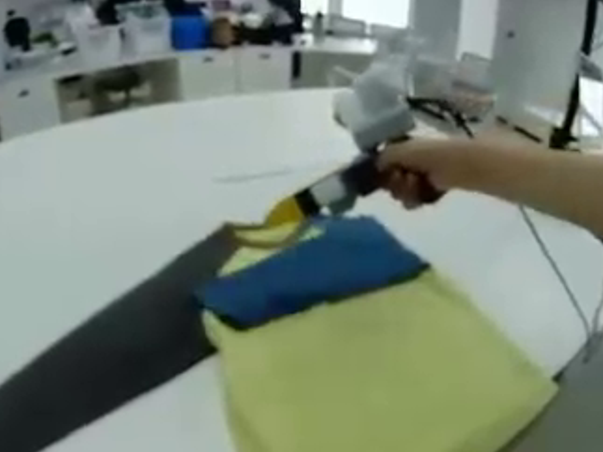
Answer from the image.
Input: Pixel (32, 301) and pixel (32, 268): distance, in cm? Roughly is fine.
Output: 8 cm
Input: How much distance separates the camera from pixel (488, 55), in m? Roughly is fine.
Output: 4.12 m
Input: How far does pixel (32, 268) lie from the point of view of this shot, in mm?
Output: 461 mm
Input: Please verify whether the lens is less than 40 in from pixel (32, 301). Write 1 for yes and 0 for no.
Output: 1
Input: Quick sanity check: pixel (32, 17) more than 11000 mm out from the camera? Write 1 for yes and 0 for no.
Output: 0
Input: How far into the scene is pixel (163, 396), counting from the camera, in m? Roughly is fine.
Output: 0.33 m
